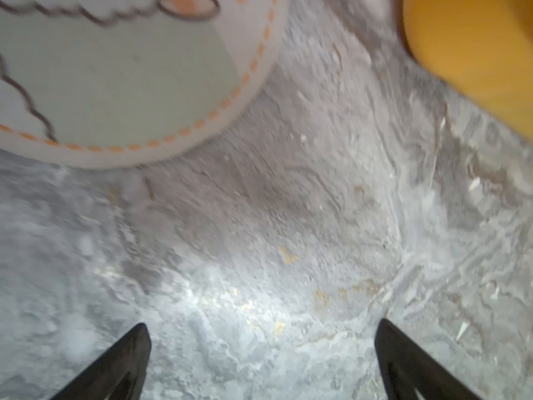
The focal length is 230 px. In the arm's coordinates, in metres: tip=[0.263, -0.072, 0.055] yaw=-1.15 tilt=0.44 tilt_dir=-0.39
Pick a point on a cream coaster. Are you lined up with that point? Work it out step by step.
Cream coaster: at (101, 80)
Going straight down, the gripper lands at: (241, 279)
Offset right in the picture ≈ -0.059 m
Offset up in the picture ≈ 0.096 m
Picture right, in the arm's axes = (cos(yaw), sin(yaw)) = (cos(-1.15), sin(-1.15)) = (0.408, -0.913)
Picture up, in the arm's axes = (-sin(yaw), cos(yaw)) = (0.913, 0.408)
Move = offset right × picture right + offset up × picture up = -0.059 × (0.408, -0.913) + 0.096 × (0.913, 0.408) = (0.064, 0.093) m
New position = tip + move = (0.263, -0.072) + (0.064, 0.093) = (0.327, 0.021) m
Length of the move = √(0.064² + 0.093²) = 0.113 m
Lined up (within 0.02 m)? 0.113 ≥ 0.02, so no
